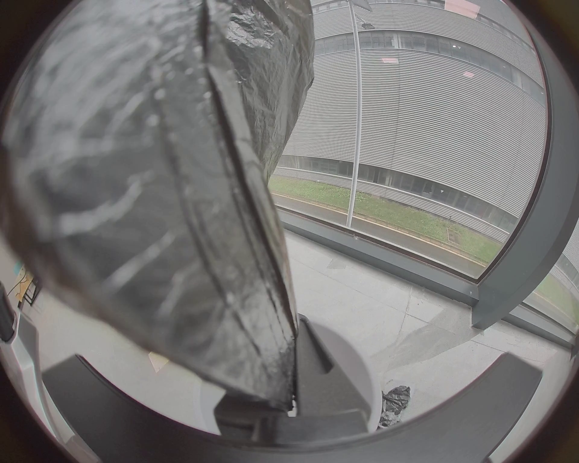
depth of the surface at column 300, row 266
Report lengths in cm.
54.9 cm or so.
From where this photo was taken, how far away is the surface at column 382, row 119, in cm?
It's about 32.2 cm away.
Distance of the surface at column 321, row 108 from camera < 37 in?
yes
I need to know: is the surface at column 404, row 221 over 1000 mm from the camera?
no
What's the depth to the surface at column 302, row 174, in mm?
About 595 mm.
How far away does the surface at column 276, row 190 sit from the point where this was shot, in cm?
74.1 cm, roughly.
